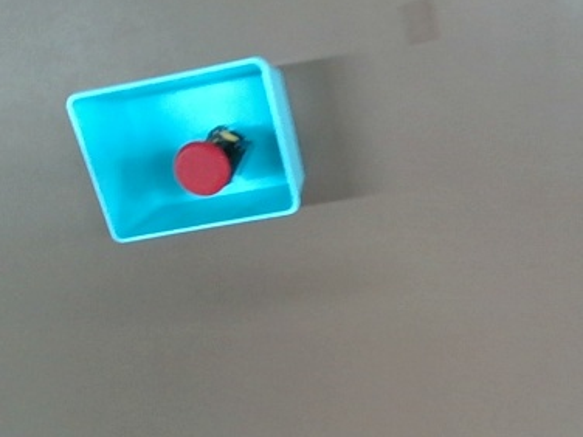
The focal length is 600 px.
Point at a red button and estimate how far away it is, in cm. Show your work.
Position in the image: (202, 166)
Opposite edges: (182, 147), (222, 188)
Size in pixels = sqrt((222 - 182)^2 + (188 - 147)^2) = 57 px
Actual size: about 3.8 cm
Distance = focal length * actual size / size in pixels = 600 * 3.8 / 57 = 40.0 cm
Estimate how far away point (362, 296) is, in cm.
52.5
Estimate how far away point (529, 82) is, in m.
0.456
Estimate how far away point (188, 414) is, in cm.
57.7
